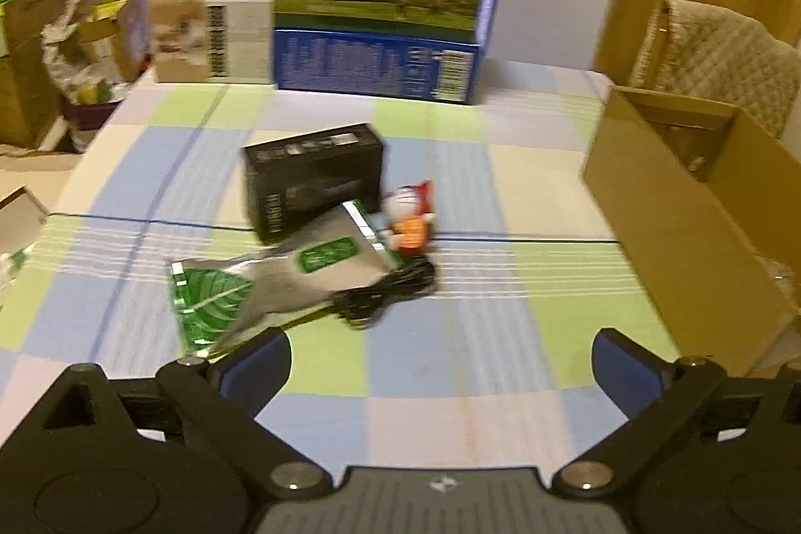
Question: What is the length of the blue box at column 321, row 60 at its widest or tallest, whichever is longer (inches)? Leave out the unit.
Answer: 10.9

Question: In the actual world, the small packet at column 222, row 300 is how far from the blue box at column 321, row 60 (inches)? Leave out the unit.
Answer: 15.7

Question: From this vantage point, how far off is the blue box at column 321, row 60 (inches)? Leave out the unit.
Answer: 25.0

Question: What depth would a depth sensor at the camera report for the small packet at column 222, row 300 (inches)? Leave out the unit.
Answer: 13.5

